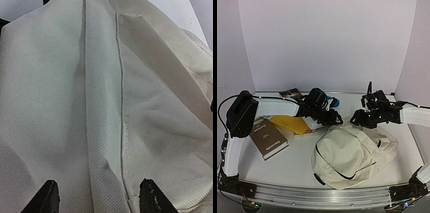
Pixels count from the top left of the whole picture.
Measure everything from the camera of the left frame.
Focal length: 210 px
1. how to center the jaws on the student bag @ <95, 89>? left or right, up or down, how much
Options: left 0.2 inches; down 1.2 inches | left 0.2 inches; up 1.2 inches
left 0.2 inches; up 1.2 inches
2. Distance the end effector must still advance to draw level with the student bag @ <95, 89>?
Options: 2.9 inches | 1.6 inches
1.6 inches
